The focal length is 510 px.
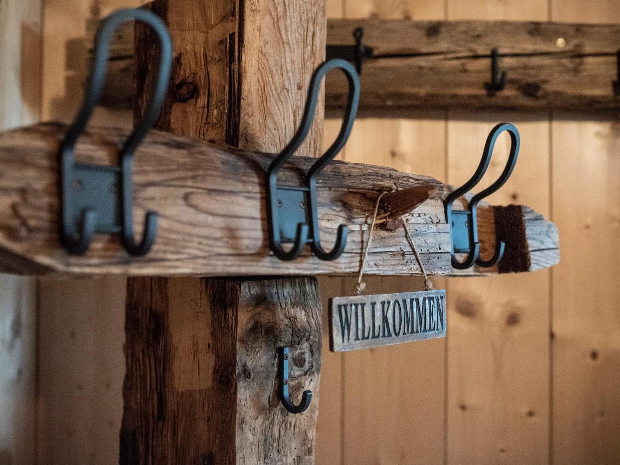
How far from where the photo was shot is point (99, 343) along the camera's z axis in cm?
107

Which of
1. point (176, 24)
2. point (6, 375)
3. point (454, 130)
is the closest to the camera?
point (176, 24)

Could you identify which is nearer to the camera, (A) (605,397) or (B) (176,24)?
(B) (176,24)

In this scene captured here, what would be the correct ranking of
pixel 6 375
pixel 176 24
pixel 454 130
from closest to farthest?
pixel 176 24
pixel 6 375
pixel 454 130

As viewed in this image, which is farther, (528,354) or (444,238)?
(528,354)

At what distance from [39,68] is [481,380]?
118cm

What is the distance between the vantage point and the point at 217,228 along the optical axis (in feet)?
1.58

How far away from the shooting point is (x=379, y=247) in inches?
24.4

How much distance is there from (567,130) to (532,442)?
28.7 inches

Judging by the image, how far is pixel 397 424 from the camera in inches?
45.3

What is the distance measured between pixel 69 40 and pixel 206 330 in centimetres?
77

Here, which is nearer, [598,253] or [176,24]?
[176,24]

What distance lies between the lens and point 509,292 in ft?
3.88

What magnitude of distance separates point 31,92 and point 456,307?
3.37ft

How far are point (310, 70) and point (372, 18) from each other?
1.66 ft

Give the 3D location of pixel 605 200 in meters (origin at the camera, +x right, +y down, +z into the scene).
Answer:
(0.69, -0.08, 1.19)

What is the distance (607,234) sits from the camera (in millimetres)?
1192

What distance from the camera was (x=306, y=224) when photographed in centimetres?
54

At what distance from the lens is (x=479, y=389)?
117 cm

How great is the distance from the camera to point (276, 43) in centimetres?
64

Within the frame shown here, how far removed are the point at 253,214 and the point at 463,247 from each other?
0.36m

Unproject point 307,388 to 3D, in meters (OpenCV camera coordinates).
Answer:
(0.00, 0.21, 0.67)

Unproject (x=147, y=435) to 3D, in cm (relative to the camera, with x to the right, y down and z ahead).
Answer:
(-23, 28, 70)
